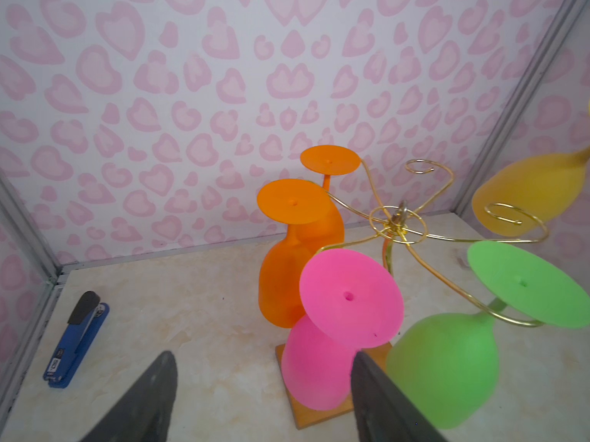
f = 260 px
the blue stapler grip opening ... 5 centimetres.
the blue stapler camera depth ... 50 centimetres.
